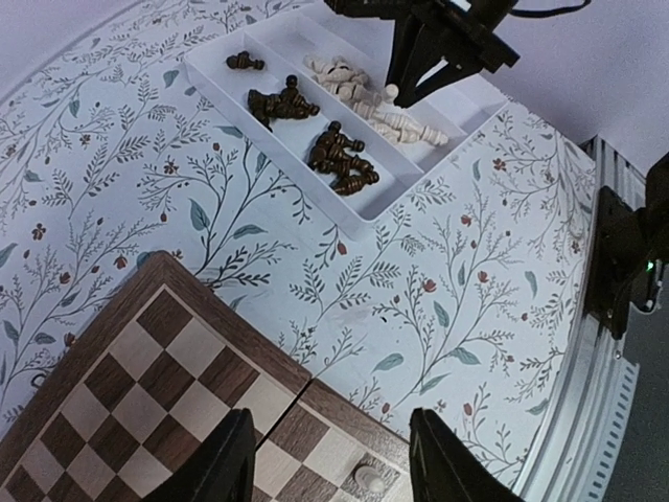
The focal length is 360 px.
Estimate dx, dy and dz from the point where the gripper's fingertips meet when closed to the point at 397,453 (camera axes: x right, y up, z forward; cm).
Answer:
(4.4, -8.7, 11.5)

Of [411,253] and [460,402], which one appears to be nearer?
[460,402]

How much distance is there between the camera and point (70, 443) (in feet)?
0.57

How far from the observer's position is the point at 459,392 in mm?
256

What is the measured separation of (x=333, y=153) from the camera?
311mm

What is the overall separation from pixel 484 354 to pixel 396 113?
10.02 inches

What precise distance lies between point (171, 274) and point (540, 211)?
1.203 feet

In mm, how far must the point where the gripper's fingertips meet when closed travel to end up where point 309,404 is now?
132

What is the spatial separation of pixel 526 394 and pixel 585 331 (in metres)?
0.11

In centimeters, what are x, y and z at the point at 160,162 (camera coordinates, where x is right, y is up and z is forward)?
(-15.8, 7.7, 29.7)

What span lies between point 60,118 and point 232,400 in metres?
0.35

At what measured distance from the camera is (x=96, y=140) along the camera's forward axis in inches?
11.66

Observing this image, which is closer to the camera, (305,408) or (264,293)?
(305,408)

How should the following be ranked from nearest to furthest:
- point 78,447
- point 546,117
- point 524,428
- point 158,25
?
1. point 78,447
2. point 524,428
3. point 158,25
4. point 546,117

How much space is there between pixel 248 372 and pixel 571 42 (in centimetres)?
54.9

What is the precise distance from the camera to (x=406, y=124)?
0.34m

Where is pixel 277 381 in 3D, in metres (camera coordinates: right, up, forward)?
(-0.035, -0.087, 0.217)

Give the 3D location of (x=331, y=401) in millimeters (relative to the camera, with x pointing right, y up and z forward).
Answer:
(0, -101, 218)

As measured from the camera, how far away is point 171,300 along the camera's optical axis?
0.23 meters

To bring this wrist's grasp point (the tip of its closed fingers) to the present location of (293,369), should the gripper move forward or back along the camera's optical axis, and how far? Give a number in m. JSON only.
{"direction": "forward", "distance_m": 0.128}

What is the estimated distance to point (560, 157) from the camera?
39.4 cm

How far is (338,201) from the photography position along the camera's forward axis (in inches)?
10.64

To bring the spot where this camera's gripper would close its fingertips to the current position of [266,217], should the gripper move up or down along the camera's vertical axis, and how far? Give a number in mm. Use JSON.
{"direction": "up", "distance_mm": 76}

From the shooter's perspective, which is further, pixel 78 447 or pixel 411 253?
pixel 411 253

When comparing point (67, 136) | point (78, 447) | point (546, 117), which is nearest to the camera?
point (78, 447)

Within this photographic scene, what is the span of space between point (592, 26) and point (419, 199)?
0.37m

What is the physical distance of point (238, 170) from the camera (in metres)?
0.31
